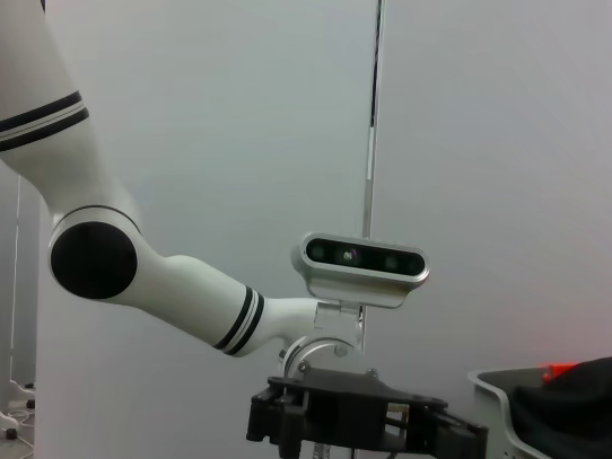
> Let me know whether the spot at pixel column 245, row 185 is farther from the camera than 32 cm. (yes/no)
Yes.
> If you measured straight from the spot at pixel column 44, row 420 to the spot at pixel column 285, row 46 with a ruler, what would you get? Reply in plain English.
The real-world distance between the spot at pixel column 44, row 420 and the spot at pixel column 285, row 46 is approximately 51 cm.
> How far does the camera sit from the spot at pixel column 238, row 178? Reply in plain English.
As far as I can tell, the spot at pixel column 238, row 178 is 77 cm from the camera.
> How much distance separates the camera from the spot at pixel column 44, row 420? Reply in plain English.
The spot at pixel column 44, row 420 sits 80 cm from the camera.
